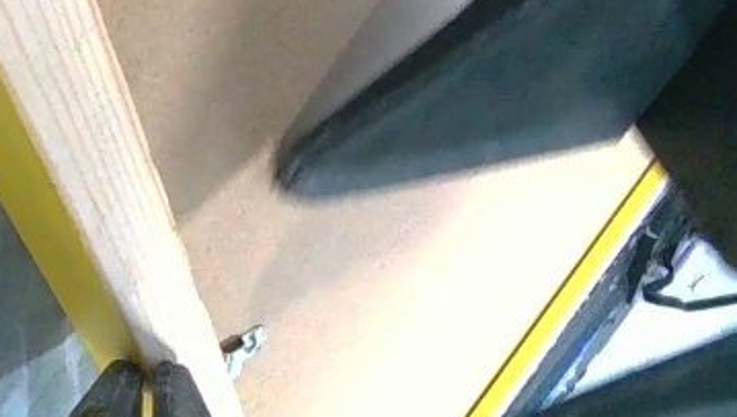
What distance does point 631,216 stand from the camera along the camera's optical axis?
0.442m

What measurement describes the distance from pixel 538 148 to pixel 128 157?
9.4 cm

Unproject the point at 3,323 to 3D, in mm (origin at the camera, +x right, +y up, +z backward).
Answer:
(-58, -18, -132)

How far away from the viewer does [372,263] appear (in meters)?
0.224

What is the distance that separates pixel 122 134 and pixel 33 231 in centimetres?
2.4

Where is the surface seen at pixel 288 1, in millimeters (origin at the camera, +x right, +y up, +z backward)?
(-14, 34, -148)

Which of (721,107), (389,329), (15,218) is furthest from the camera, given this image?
(389,329)

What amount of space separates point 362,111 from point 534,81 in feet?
0.099

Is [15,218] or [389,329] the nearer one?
[15,218]

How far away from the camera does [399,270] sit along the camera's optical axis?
242mm

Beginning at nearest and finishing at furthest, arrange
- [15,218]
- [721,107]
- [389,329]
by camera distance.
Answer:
[15,218] < [721,107] < [389,329]

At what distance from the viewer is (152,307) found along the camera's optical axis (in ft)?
0.425

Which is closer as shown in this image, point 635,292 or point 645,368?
point 645,368

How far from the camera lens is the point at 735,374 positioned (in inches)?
4.69

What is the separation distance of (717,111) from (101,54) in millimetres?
121

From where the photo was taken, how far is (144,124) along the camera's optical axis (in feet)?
0.430

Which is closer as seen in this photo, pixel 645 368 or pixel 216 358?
pixel 645 368

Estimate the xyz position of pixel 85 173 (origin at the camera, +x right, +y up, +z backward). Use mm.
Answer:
(-35, 4, -105)

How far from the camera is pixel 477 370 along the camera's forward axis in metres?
0.359

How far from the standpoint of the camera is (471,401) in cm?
37.4

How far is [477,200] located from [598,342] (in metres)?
0.388

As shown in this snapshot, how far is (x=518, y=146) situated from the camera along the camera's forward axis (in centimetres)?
17.8

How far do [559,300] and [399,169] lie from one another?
0.250 metres
